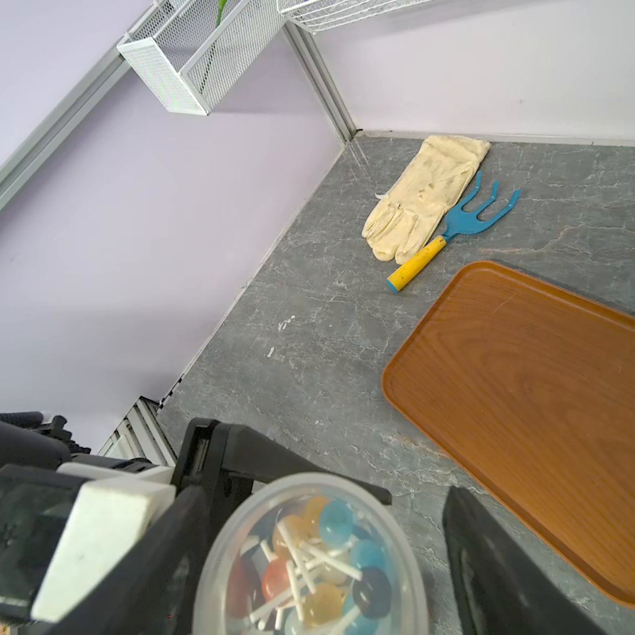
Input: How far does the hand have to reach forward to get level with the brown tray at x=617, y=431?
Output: 7.5 inches.
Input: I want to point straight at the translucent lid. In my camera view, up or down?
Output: Down.
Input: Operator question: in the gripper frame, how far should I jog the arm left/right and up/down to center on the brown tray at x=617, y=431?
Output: Right 10.8 inches, then down 6.1 inches.
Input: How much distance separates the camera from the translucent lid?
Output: 4.1 inches.
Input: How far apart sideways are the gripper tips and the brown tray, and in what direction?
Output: Right 10.8 inches.
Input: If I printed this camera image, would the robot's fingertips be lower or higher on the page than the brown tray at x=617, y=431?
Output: Lower.
